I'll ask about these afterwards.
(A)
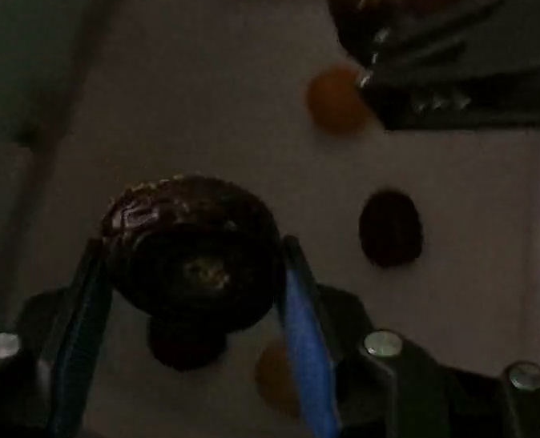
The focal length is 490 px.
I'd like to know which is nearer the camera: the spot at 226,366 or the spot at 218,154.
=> the spot at 226,366
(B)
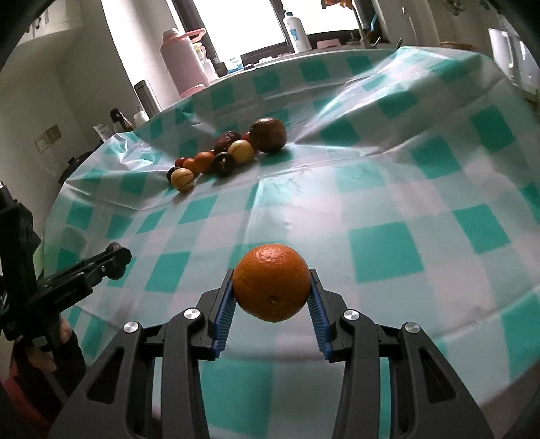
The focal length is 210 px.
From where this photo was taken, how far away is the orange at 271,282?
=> 9.1 cm
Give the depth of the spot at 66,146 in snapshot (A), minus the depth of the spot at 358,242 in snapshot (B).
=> 5.2 cm
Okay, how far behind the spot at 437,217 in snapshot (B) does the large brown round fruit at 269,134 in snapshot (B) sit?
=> 17.8 cm
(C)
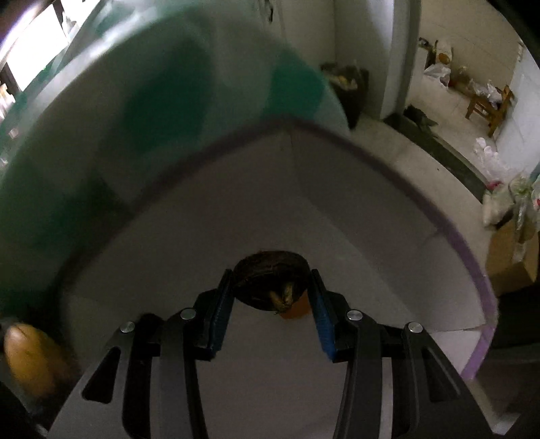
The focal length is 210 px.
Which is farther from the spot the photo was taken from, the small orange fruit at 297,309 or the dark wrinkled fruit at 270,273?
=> the small orange fruit
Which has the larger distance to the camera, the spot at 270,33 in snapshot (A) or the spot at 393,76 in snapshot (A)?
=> the spot at 270,33 in snapshot (A)
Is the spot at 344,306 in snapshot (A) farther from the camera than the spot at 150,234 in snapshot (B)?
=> nope
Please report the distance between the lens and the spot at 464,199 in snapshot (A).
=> 29.7 cm
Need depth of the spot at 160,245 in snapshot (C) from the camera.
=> 19.2 cm
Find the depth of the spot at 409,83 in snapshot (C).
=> 78.6 cm
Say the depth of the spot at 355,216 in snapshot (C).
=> 19.7 cm
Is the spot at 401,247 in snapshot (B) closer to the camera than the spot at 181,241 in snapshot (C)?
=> yep
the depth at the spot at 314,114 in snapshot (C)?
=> 17.9 cm
